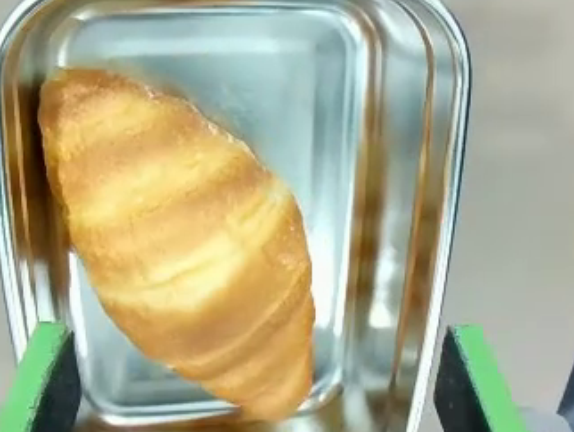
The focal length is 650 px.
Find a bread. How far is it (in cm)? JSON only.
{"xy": [180, 238], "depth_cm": 17.6}
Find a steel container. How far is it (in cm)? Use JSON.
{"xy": [414, 38], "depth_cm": 18.3}
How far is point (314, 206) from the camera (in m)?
0.234
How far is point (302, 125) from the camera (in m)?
0.225
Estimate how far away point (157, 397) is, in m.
0.242
